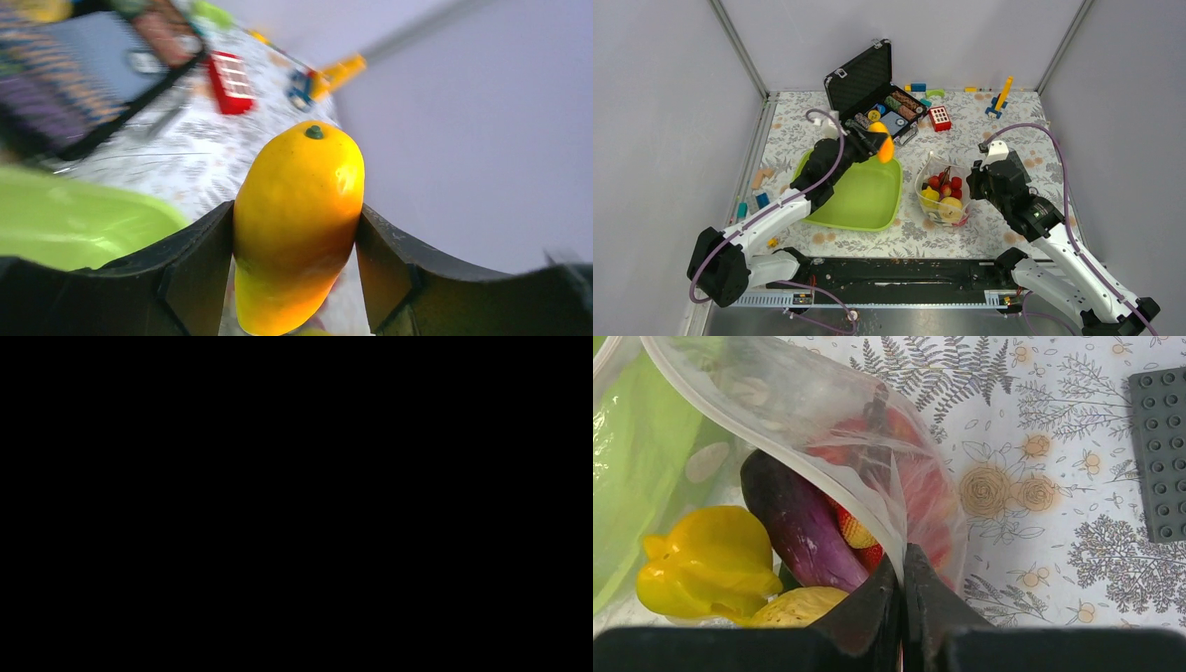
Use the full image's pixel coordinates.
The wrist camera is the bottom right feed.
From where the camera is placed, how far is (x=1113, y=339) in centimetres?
34.5

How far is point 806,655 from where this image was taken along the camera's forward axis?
3.2 centimetres

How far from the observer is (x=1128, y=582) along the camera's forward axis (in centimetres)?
31.5

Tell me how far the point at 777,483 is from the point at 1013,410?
20.6 cm

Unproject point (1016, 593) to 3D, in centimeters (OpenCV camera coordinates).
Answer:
(9.8, 6.9, 32.8)

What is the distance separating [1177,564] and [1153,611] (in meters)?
0.04

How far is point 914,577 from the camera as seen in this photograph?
110 mm

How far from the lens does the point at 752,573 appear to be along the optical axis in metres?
0.21

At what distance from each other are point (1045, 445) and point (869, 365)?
166mm

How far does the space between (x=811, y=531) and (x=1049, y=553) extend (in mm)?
188

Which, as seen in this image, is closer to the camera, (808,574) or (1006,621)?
(808,574)

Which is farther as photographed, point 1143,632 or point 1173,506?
point 1173,506

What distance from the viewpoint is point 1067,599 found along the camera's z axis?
0.32m

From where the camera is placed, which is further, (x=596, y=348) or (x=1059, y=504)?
(x=596, y=348)

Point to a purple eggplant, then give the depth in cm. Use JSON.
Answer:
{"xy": [795, 520], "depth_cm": 24.6}

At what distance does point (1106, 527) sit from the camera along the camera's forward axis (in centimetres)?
32.4

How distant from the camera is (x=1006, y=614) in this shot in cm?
32.7

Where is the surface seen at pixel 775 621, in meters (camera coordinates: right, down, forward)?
(-0.053, 0.054, 0.201)

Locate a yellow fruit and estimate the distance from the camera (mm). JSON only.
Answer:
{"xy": [705, 561], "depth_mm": 193}
